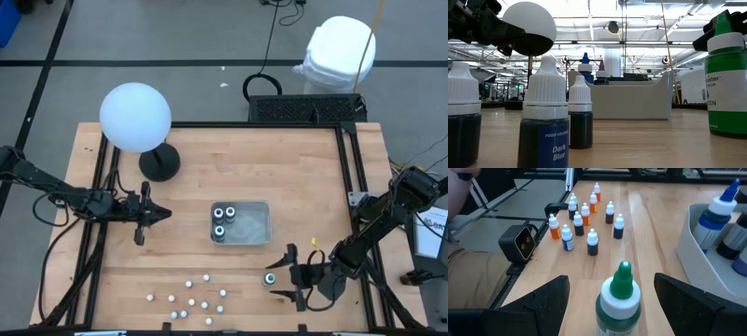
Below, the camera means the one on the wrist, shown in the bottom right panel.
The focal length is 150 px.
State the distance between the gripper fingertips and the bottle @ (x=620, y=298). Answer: Distance from the claw tips to the bottle @ (x=620, y=298) is estimated at 18 millimeters.
